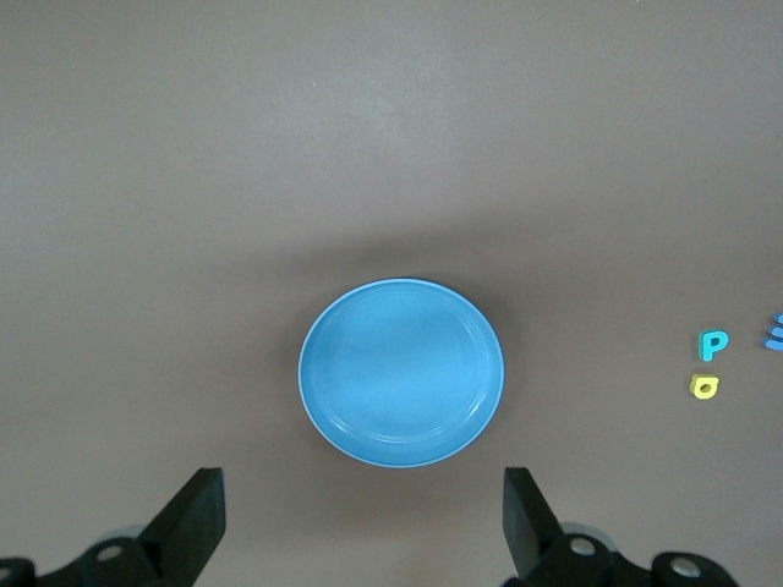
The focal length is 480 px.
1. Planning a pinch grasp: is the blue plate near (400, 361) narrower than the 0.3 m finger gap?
yes
